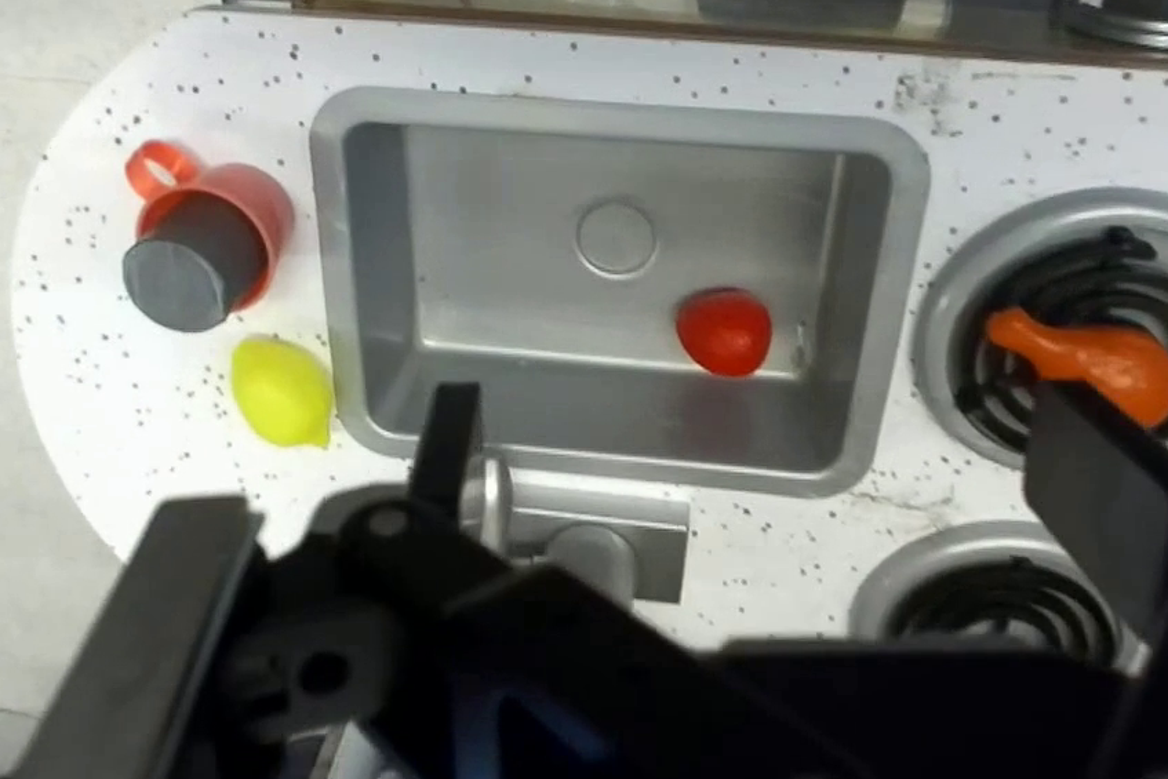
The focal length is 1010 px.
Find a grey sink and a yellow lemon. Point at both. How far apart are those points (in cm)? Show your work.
Grey sink: at (619, 113), depth: about 39.3 cm
Yellow lemon: at (283, 390), depth: about 45.6 cm
Gap across the image: about 18.8 cm
Depth gap = 45.6 - 39.3 = 6.3 cm
Straight-line distance = sqrt(gap across the image^2 + depth gap^2) = sqrt(18.8^2 + 6.3^2) = 19.8 cm
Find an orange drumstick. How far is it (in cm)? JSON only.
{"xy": [1099, 360], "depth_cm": 37.0}
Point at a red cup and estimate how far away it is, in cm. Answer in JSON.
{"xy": [253, 207], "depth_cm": 41.8}
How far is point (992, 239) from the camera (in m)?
0.380
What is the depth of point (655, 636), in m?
0.088
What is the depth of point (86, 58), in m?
0.994
